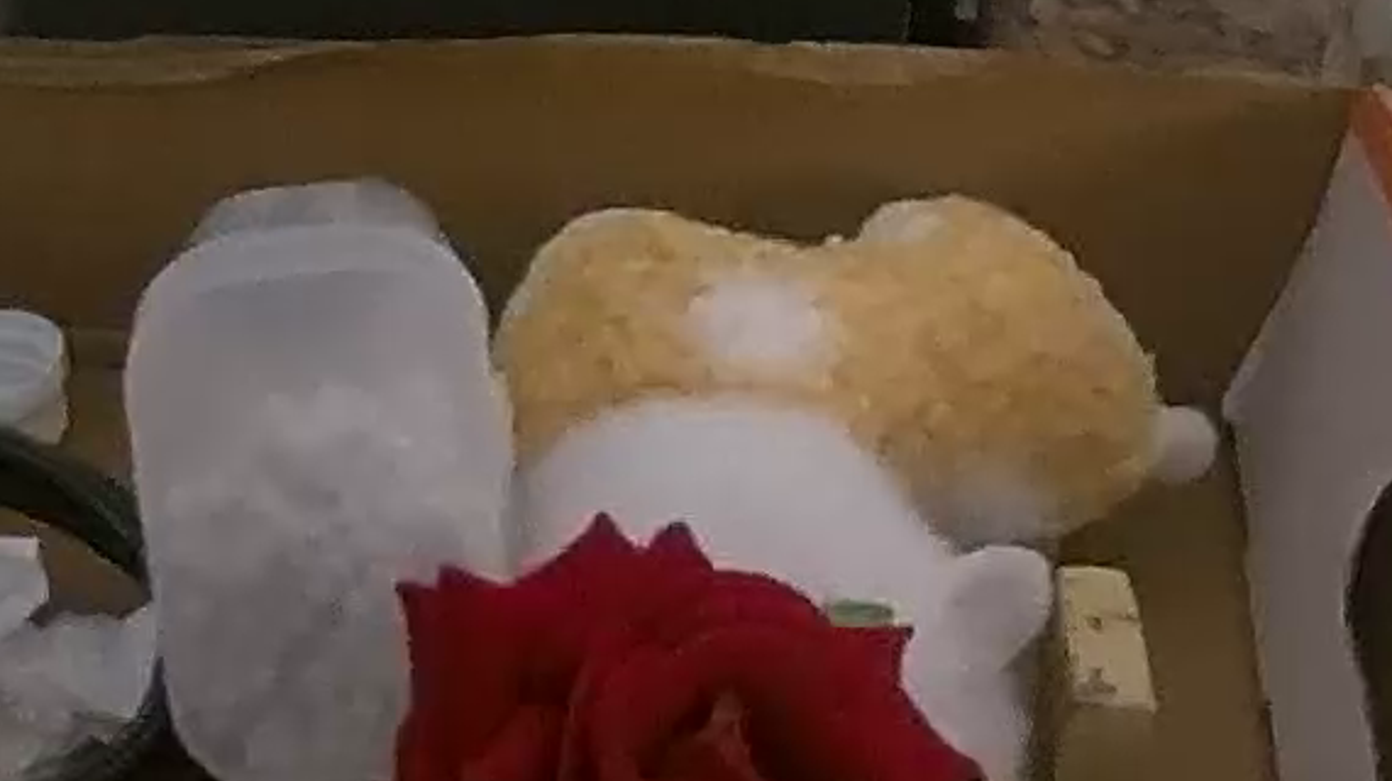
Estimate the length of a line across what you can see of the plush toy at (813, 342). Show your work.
True span ~ 10.7 cm
Edges: (519, 287), (1203, 415)
Apparent span = sqrt((1203 - 519)**2 + (415 - 287)**2) = 696 px
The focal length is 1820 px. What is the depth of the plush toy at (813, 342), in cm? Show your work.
Depth = focal length * true span / apparent span = 1820 * 10.7 / 696 = 28.0 cm
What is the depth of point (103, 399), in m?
0.34
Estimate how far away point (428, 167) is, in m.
0.32
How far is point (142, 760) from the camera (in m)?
0.23
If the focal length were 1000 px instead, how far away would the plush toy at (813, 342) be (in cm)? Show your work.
Depth = focal length * true span / apparent span = 1000 * 10.7 / 696 = 15.4 cm
